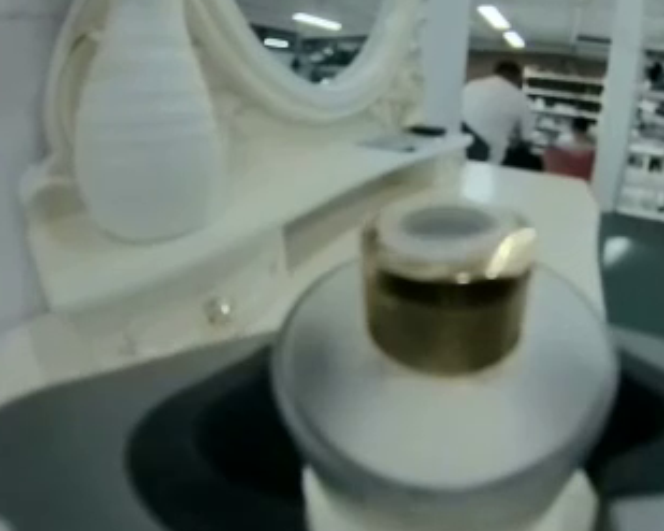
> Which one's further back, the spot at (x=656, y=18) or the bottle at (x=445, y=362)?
the spot at (x=656, y=18)
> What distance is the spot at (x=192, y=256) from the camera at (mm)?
217 millimetres
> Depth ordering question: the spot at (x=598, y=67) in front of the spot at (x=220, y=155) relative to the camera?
no
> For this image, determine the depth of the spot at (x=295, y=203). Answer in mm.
288 millimetres
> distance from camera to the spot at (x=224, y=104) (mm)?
324 millimetres
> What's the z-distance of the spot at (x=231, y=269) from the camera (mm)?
250 millimetres
